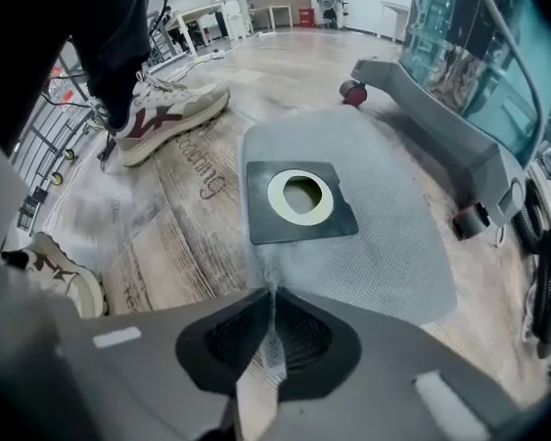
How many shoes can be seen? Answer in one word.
Two
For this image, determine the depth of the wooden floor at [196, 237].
approximately 17.2 cm
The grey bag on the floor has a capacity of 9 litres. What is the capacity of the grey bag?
The grey bag has a capacity of 9 litres.
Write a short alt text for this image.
Wrist-camera view of a gripper over a grey dust bag on the floor.
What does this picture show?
A grey fabric bag with a dark square collar lies on a wood-look floor in front of a gripper, with a person standing to the left and wheeled equipment on the right.
